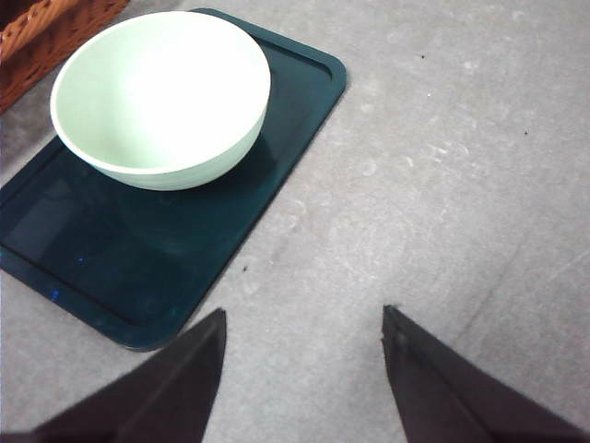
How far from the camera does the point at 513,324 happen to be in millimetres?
257

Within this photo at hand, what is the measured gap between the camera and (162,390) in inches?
3.15

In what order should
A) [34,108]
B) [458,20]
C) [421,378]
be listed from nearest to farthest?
[421,378]
[34,108]
[458,20]

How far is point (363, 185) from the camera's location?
0.301 meters

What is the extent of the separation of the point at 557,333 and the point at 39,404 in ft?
0.997

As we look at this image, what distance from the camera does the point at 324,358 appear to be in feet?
0.809

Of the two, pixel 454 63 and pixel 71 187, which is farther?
pixel 454 63

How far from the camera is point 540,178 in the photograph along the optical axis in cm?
30.6

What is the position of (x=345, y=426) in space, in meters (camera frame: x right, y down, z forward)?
(0.023, 0.113, 0.230)

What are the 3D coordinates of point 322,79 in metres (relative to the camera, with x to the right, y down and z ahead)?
(0.016, -0.115, 0.342)

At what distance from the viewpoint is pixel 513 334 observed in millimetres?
254

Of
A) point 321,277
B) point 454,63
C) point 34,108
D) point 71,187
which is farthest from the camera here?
point 454,63

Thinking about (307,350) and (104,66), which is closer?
(307,350)

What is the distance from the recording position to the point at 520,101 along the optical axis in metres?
0.339

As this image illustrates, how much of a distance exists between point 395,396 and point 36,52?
1.153 ft

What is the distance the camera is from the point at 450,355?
0.093 meters

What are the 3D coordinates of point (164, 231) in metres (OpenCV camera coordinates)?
(-0.092, 0.007, 0.278)

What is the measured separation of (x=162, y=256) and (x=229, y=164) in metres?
0.074

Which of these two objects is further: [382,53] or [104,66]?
[382,53]

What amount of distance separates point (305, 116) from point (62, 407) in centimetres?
24.7

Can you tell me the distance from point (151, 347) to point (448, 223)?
20.6 cm

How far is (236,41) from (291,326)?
0.631 ft

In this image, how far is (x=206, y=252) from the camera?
271 mm
